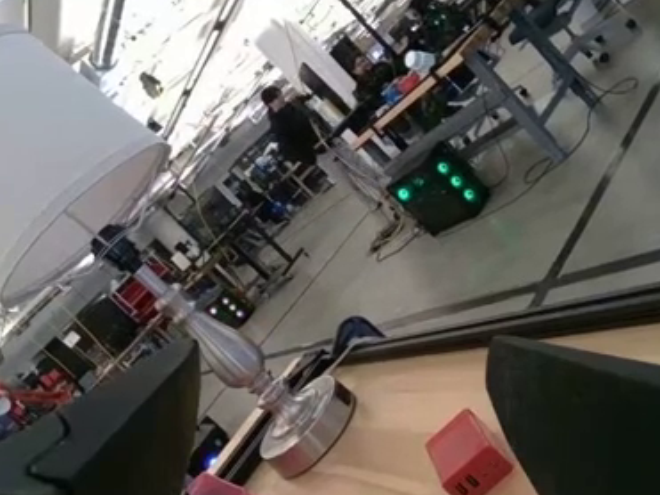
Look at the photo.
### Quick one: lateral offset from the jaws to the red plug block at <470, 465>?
4.2 inches to the right

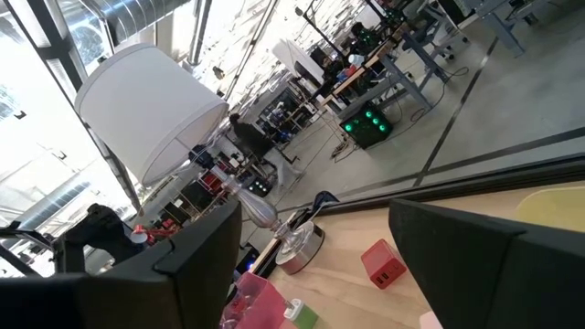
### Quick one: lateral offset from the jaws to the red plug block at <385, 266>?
4.4 inches to the right

